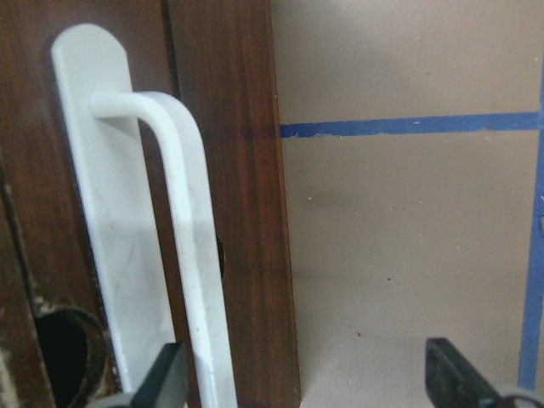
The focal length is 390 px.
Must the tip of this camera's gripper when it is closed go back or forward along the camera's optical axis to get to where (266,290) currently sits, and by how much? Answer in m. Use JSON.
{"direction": "forward", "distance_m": 0.099}

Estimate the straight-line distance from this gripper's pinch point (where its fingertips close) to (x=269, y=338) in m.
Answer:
0.110

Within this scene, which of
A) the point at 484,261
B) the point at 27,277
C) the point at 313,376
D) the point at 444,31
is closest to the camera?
the point at 27,277

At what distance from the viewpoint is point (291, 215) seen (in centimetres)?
29.2

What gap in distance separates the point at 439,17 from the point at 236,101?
0.411ft

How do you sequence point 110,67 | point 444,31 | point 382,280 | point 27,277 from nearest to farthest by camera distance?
point 27,277 → point 110,67 → point 444,31 → point 382,280

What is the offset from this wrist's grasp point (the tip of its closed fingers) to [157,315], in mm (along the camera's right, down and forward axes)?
(-57, -16, -7)

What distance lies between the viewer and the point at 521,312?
0.246 m

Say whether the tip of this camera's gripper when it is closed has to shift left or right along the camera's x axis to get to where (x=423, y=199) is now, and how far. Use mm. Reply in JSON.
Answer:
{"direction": "right", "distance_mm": 83}

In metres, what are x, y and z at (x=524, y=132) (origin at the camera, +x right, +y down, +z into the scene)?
(0.140, -0.039, 0.221)

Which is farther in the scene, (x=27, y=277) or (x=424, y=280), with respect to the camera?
(x=424, y=280)

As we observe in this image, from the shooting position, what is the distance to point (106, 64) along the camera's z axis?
0.424ft

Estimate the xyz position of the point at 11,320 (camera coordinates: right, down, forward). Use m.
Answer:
(-0.072, 0.032, 0.106)

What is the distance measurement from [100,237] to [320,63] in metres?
0.184

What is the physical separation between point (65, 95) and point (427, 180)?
0.677ft

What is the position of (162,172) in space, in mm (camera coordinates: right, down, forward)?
(-46, -12, 157)

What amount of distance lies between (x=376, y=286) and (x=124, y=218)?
0.197 m

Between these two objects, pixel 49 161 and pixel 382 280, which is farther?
pixel 382 280

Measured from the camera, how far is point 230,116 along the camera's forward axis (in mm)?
211

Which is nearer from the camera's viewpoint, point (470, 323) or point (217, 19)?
point (217, 19)

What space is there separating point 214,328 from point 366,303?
177 mm

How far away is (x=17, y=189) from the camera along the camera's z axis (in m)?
0.107

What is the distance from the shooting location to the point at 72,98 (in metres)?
0.119

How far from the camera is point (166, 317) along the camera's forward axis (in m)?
0.157

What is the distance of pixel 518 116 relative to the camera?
220mm

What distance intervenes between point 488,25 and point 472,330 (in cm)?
18.9

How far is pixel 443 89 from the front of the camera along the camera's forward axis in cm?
23.2
